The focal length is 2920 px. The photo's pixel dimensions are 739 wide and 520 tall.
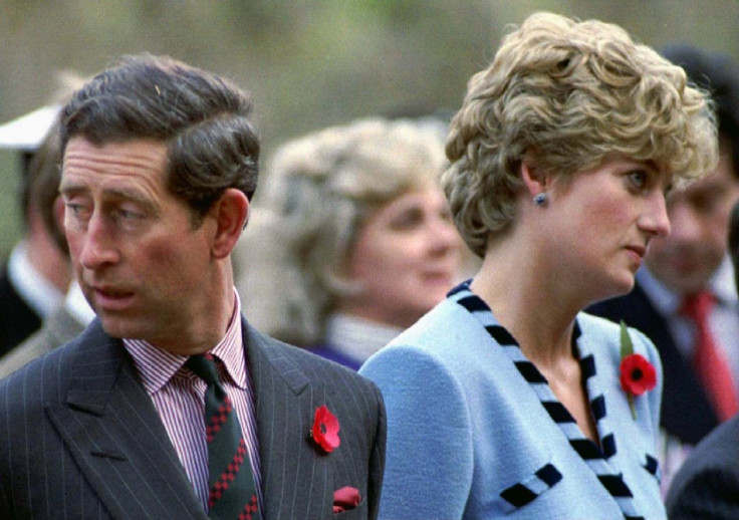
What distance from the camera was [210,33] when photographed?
864 inches

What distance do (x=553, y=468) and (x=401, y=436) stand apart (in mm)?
372

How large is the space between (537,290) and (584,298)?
12cm

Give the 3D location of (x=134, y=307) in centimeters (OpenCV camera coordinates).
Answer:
(-43, 9, 534)

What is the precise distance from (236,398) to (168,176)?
63 centimetres

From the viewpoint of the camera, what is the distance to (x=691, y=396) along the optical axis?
10.5 meters

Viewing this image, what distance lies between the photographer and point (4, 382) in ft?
17.7

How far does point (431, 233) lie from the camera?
35.4 ft

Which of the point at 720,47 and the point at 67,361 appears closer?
the point at 67,361

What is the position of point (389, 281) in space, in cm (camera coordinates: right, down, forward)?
(7, 8, 1064)

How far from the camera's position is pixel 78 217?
17.7 ft

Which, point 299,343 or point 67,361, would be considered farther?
point 299,343

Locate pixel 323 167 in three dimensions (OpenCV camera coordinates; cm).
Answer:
(-17, -35, 1095)

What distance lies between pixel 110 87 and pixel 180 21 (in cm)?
1628

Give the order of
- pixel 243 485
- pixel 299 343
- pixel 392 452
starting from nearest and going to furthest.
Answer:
1. pixel 243 485
2. pixel 392 452
3. pixel 299 343

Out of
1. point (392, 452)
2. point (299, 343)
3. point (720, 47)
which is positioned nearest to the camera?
point (392, 452)

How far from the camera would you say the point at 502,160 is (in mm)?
6992

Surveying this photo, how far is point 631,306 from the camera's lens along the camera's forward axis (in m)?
11.0

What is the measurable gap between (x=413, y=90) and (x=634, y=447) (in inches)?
569

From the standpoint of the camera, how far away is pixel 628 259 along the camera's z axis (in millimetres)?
6840

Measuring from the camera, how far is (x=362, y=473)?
19.6 ft

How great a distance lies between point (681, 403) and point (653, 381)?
9.29ft

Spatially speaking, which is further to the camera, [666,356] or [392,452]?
[666,356]
